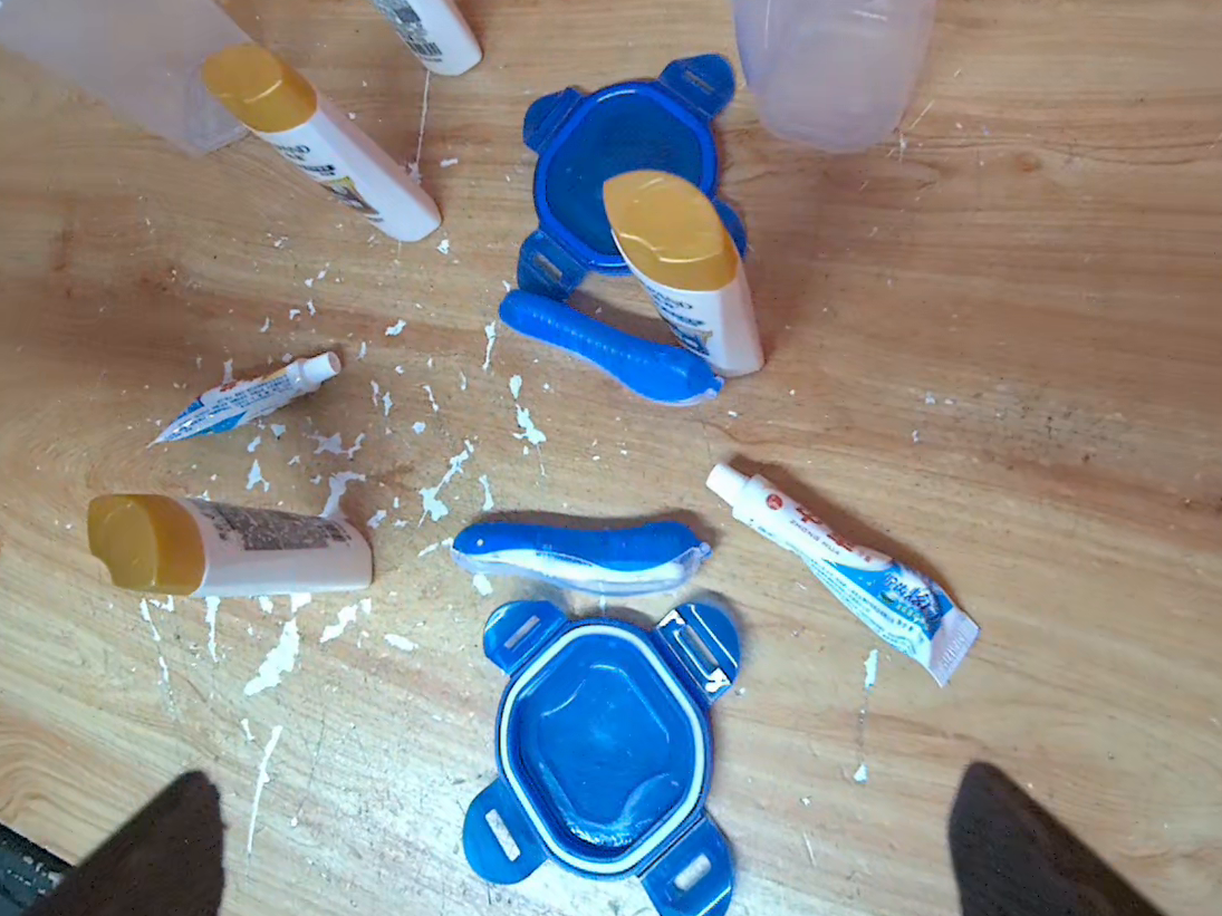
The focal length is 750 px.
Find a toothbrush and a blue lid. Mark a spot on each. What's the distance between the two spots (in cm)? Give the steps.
Toothbrush: pixel (586, 558), depth ≈ 29.8 cm
Blue lid: pixel (603, 762), depth ≈ 29.1 cm
Offset in the image plane ≈ 7.3 cm
Depth offset = 29.8 − 29.1 = 0.7 cm
Distance = √(offset in the image plane² + depth offset²) = √(7.3² + 0.7²) = 7.3 cm
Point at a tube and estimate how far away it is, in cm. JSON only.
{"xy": [839, 569], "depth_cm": 26.4}
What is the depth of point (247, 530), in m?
0.280
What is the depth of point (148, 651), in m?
0.374
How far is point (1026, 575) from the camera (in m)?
0.262
